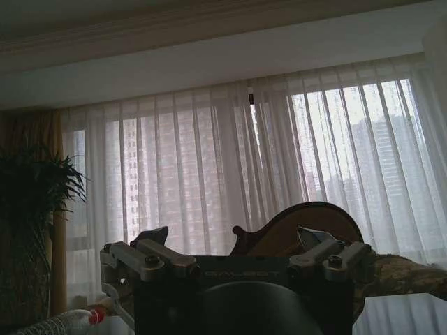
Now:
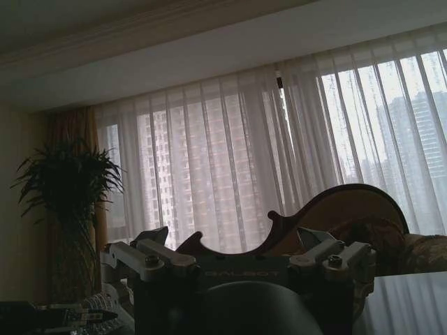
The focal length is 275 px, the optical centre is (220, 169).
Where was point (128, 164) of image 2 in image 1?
[94, 172]
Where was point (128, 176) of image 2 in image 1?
[93, 184]
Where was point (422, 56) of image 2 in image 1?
[382, 84]
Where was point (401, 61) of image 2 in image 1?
[364, 87]
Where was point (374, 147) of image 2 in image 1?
[338, 166]
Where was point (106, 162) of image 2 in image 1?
[68, 169]
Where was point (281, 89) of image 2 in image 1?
[253, 105]
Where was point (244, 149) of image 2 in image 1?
[213, 161]
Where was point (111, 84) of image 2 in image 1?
[79, 88]
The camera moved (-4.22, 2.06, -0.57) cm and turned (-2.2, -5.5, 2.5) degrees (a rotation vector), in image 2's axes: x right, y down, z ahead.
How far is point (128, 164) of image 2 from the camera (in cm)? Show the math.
Same point in image 1: (94, 172)
Lens distortion: small
Corrected for the turn = (94, 172) rotated by (2.2, 5.5, -2.5) degrees = (125, 166)
Shift in x = 125 - 128 = -3 px, too small to triangulate
Depth ≈ 277.1 cm
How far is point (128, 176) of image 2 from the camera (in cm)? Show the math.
Same point in image 1: (93, 184)
Lens distortion: small
Corrected for the turn = (93, 184) rotated by (2.2, 5.5, -2.5) degrees = (124, 178)
Shift in x = 124 - 128 = -4 px, too small to triangulate
Depth ≈ 275.3 cm
